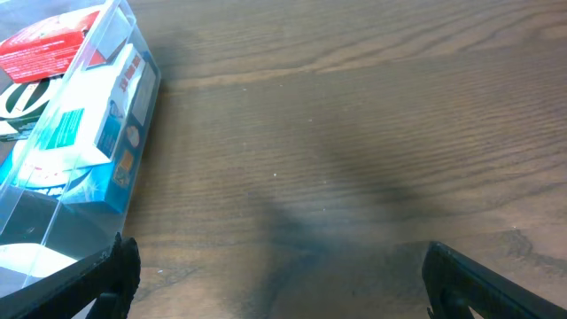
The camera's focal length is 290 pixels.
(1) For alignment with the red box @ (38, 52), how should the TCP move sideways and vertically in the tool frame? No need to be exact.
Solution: left 195 mm, then up 53 mm
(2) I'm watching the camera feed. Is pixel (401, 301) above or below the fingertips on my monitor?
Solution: below
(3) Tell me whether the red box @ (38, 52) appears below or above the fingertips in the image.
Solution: above
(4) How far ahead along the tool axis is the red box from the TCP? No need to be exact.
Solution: approx. 169 mm
